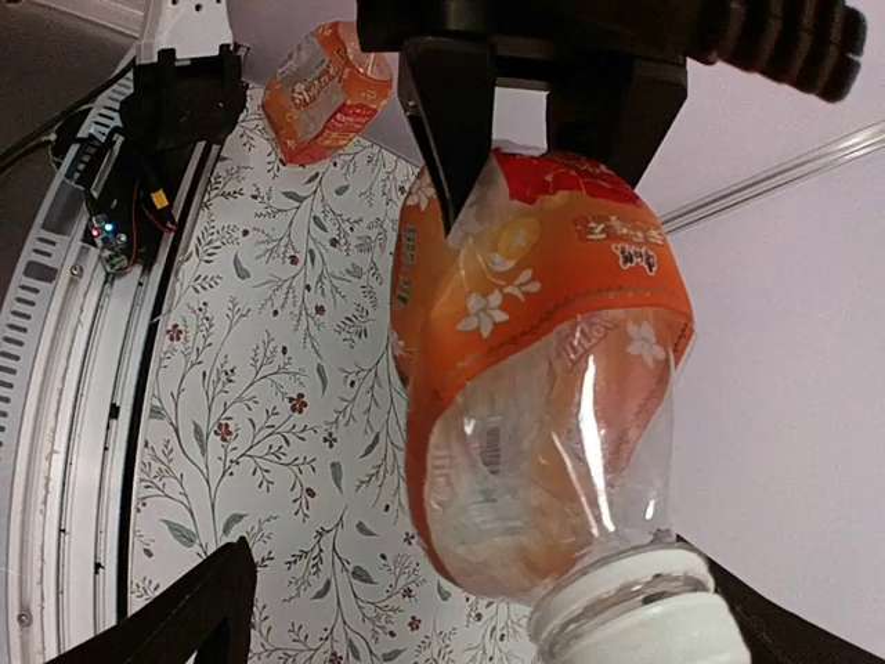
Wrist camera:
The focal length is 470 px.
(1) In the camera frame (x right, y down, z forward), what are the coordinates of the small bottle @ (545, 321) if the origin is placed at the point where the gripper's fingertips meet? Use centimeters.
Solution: (1.7, -5.4, -0.8)
